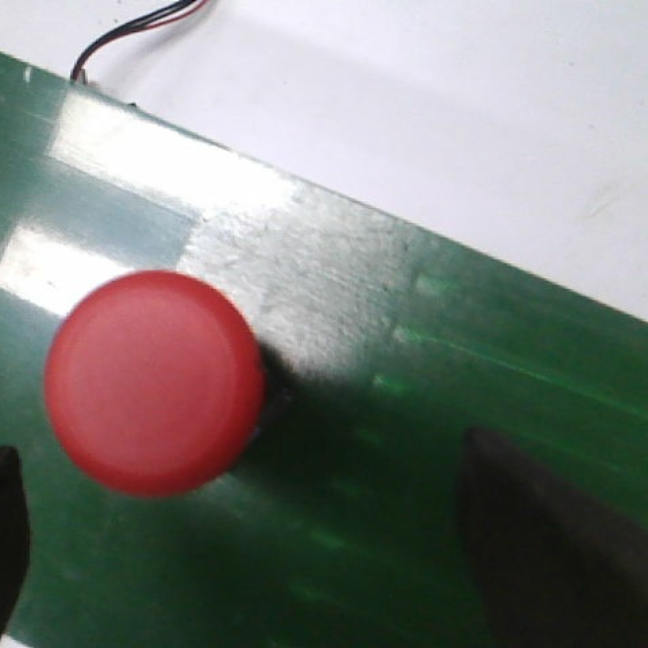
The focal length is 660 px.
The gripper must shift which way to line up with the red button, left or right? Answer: left
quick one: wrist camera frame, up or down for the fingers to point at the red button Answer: up
